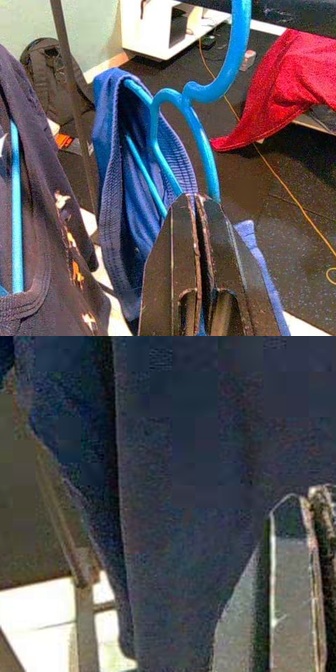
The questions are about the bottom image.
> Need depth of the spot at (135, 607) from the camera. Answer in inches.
16.9 inches
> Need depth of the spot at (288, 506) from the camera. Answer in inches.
3.7 inches
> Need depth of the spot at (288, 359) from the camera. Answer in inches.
10.1 inches
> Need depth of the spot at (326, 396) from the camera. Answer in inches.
10.4 inches
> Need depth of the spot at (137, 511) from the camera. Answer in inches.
13.9 inches
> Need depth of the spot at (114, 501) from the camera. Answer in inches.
15.4 inches
